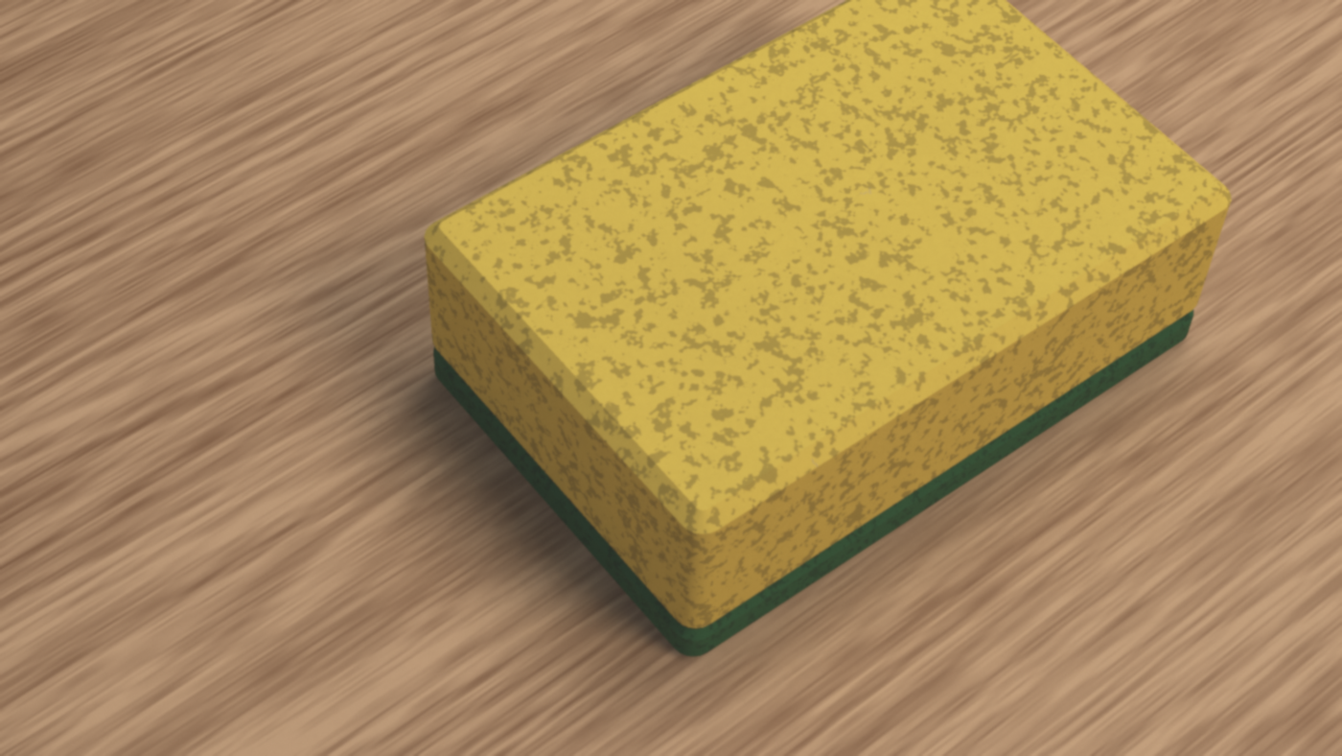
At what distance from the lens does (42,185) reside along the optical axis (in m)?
0.353

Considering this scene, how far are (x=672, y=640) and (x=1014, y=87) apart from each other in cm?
8.9

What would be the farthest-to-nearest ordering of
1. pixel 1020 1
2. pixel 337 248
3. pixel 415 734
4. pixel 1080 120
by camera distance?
pixel 1020 1, pixel 337 248, pixel 1080 120, pixel 415 734

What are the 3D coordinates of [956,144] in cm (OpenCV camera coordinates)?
(3.8, -3.1, 32.1)

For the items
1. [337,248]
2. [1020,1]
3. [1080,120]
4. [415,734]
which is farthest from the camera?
[1020,1]

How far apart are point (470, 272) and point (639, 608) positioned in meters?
0.048

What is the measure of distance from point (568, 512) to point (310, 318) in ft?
0.169

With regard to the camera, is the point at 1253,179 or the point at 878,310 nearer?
the point at 878,310

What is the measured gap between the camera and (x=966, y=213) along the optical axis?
1.028 ft

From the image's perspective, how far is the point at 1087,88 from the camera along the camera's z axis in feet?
1.074

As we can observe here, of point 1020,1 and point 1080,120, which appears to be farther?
point 1020,1

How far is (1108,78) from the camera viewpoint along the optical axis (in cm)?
37.3

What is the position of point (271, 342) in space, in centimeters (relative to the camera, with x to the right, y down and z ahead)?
(-5.6, -0.5, 33.6)

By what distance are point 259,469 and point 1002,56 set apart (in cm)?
11.5

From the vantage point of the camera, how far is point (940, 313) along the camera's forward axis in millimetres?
303

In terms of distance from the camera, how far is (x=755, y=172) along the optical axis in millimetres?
316

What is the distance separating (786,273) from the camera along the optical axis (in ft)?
1.004

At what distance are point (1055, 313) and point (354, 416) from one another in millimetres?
96

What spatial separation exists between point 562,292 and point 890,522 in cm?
5.4

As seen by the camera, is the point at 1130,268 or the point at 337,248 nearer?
the point at 1130,268

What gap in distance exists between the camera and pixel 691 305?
303mm

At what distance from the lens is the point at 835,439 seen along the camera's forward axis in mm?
292

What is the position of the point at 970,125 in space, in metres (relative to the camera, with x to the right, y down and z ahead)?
(0.040, -0.034, 0.323)
